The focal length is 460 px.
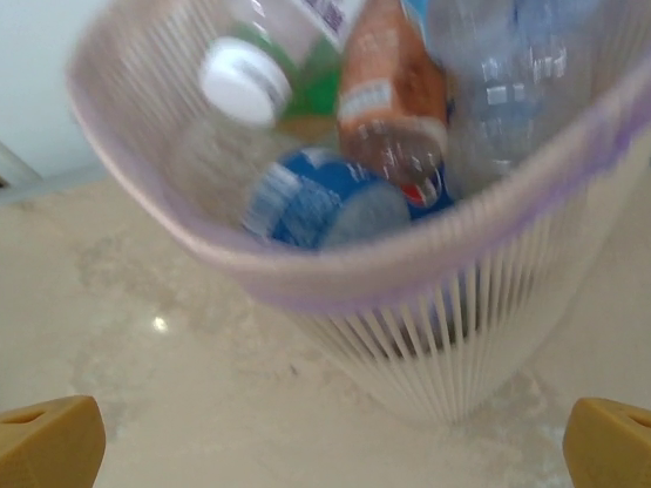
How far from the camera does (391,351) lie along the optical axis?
0.191 m

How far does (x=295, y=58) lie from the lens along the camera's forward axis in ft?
0.771

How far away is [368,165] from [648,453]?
175mm

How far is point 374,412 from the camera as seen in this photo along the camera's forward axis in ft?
1.269

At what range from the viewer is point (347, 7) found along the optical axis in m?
0.237

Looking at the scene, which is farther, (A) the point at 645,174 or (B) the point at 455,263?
(A) the point at 645,174

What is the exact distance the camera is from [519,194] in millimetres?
114

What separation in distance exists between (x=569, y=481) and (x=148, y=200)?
1.122 feet

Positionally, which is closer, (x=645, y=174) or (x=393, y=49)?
(x=393, y=49)

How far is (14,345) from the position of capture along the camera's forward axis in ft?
1.786

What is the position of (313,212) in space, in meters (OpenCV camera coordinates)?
(-0.004, -0.012, 0.179)

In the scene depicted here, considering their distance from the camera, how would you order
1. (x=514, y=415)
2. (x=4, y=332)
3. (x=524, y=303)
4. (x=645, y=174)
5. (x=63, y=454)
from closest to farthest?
1. (x=63, y=454)
2. (x=524, y=303)
3. (x=514, y=415)
4. (x=645, y=174)
5. (x=4, y=332)

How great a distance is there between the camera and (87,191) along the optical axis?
2.184ft

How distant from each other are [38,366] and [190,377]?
200 millimetres

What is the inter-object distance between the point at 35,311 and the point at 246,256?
0.558 meters

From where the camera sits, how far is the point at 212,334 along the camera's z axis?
1.555ft

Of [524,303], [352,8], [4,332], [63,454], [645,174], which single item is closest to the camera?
[63,454]

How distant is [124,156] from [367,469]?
30.5 cm

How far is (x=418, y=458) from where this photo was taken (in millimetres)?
358

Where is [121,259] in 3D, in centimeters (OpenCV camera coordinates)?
(-25.2, 2.0, 57.1)

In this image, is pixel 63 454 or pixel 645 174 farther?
pixel 645 174

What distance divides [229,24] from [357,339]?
0.707 feet

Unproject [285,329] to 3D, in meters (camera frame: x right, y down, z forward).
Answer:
(-0.039, 0.084, 0.454)
